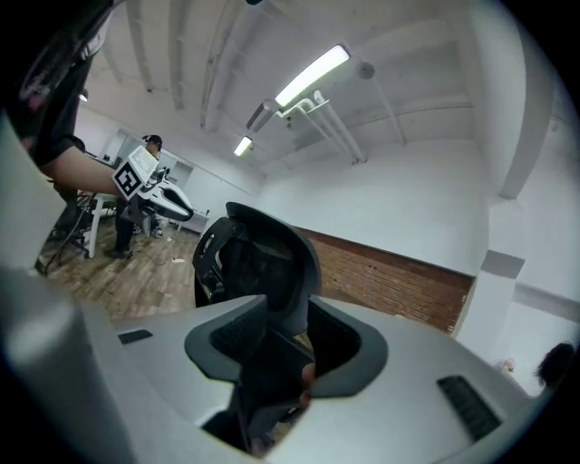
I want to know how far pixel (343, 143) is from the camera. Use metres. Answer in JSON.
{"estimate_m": 1.91}
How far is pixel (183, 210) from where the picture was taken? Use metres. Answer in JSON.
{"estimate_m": 0.30}
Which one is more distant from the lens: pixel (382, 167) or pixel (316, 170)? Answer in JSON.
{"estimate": "pixel (316, 170)"}
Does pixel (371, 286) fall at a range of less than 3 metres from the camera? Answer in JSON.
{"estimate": true}
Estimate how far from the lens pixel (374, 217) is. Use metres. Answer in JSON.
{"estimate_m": 1.65}
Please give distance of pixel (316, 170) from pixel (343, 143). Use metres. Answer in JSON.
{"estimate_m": 1.09}
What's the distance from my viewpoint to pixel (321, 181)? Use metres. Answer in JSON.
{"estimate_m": 2.72}
